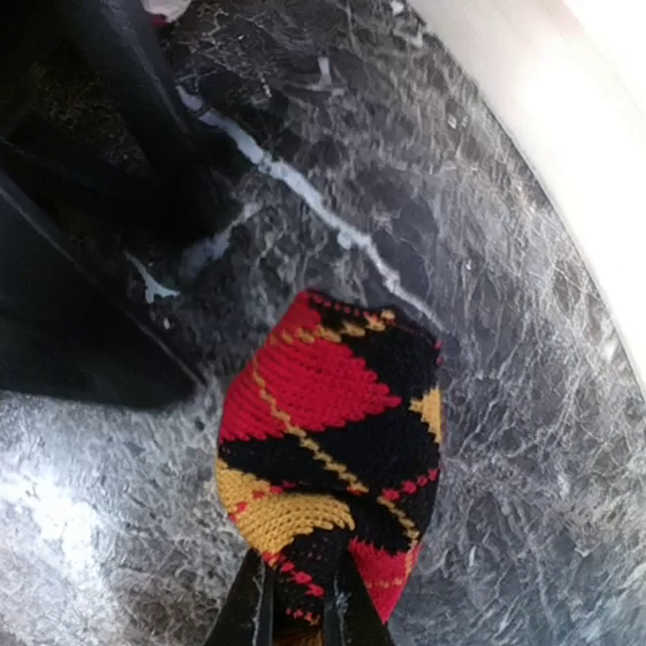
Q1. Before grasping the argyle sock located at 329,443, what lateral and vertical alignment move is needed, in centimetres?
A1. 0.6 right, 3.6 up

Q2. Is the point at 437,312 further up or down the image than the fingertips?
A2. up

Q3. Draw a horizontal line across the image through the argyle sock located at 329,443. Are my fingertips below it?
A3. yes

